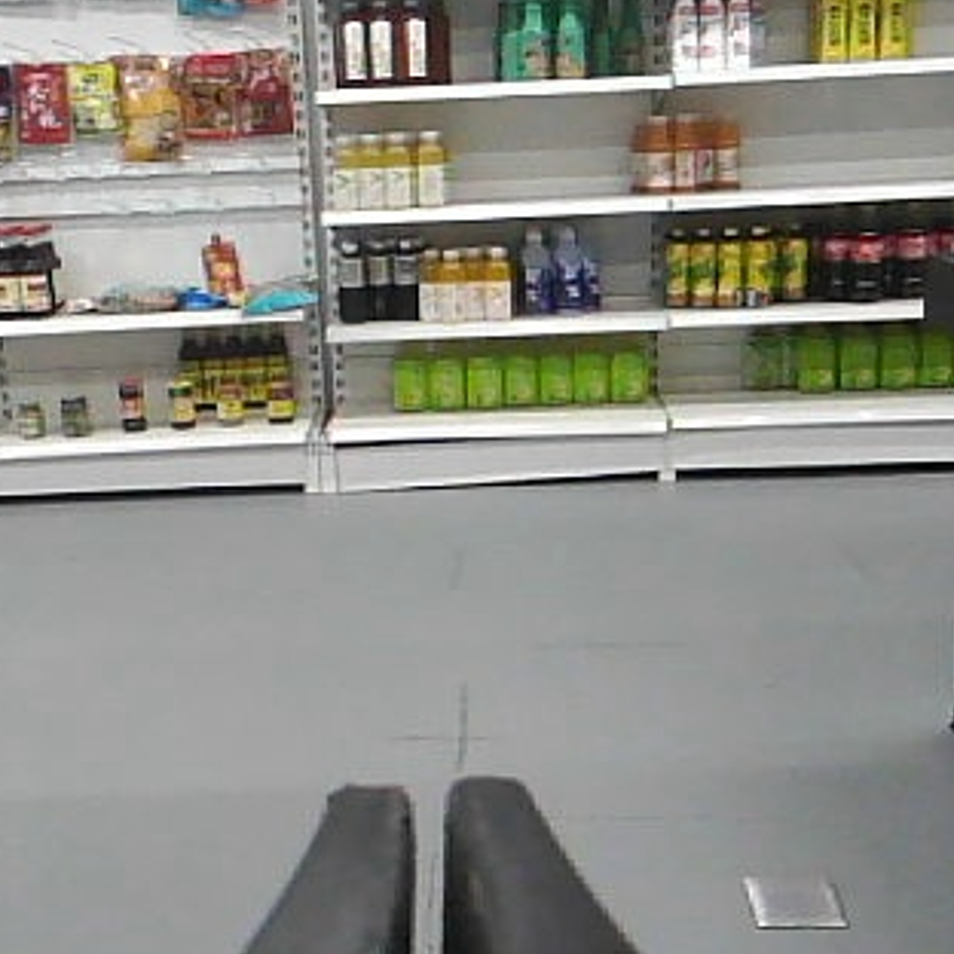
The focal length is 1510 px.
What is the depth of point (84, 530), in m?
3.684
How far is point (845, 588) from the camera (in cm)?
305.8
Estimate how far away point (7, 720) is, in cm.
261.1
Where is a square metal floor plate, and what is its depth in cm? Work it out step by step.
Pixel: (781, 900)
Edge pixels: (750, 903), (842, 903)
Size in the image = 842 − 750 = 92 px
True size ≈ 11.5 cm
Depth = focal length × true size ÷ size in the image = 1510 × 11.5 ÷ 92 = 188.8 cm
